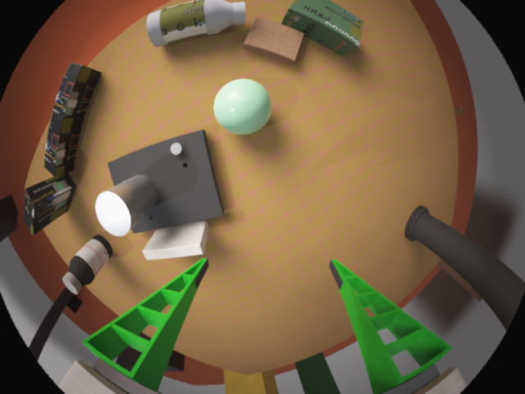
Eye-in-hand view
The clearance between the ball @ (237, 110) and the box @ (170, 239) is 0.113 m.
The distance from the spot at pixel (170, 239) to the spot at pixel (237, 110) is 0.156 m.
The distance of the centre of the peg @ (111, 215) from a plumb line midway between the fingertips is 0.133 m.
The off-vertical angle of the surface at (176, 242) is 0°.
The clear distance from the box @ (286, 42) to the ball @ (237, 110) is 0.051 m.
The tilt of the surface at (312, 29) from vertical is 0°.
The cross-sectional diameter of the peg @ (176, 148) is 0.012 m.
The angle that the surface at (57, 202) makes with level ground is 90°.
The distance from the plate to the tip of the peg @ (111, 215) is 0.065 m.
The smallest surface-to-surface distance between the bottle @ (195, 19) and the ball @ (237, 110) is 0.074 m.
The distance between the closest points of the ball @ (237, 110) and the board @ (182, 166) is 0.020 m.
